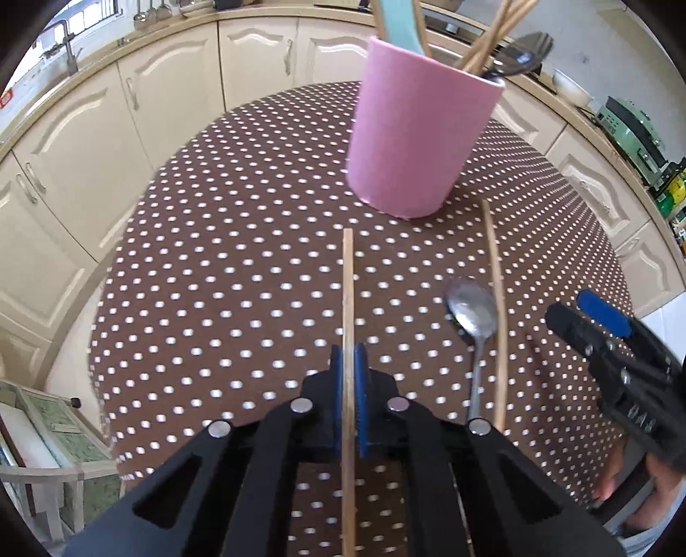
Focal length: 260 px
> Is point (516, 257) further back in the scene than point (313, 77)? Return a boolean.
False
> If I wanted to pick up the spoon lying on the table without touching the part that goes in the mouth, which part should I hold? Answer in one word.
Handle
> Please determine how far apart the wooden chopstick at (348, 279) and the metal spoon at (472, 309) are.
3.0 in.
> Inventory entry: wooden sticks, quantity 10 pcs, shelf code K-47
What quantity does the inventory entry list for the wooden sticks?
10 pcs
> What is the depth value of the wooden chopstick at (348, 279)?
5.6 in.
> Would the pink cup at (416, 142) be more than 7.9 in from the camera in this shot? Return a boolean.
False
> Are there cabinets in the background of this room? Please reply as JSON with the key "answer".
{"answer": "yes"}
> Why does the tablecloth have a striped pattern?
The tablecloth isn't striped; it is covered in white dots.
